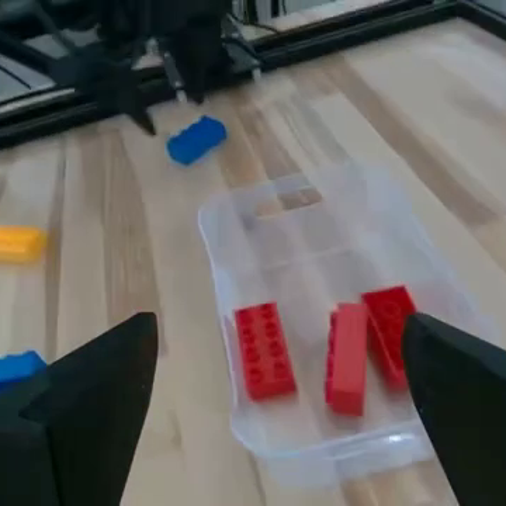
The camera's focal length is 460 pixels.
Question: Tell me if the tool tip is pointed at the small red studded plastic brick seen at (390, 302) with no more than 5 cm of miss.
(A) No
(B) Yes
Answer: A

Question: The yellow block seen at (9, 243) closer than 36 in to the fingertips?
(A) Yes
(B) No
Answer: A

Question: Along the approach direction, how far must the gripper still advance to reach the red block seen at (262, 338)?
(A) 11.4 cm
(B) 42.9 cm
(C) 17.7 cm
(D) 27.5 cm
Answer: C

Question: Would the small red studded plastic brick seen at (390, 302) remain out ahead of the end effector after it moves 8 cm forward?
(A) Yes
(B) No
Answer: A

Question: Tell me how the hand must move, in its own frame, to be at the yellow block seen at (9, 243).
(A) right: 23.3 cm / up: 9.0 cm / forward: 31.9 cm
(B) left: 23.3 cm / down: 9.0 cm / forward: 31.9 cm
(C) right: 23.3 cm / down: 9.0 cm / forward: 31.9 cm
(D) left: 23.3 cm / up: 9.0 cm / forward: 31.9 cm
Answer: B

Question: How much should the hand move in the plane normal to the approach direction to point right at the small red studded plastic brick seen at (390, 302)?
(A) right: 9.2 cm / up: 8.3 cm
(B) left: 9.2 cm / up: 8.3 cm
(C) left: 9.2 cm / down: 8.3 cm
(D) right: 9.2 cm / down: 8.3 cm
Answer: D

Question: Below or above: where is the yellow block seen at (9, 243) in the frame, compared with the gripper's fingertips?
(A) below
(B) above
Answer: B

